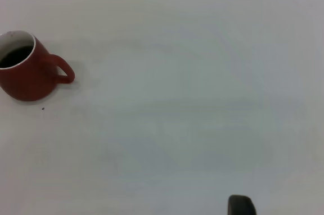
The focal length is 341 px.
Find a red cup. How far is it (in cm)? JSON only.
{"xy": [25, 72], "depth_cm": 51.9}
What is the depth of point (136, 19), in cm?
66.2
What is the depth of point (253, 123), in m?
0.538
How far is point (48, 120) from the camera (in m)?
0.558
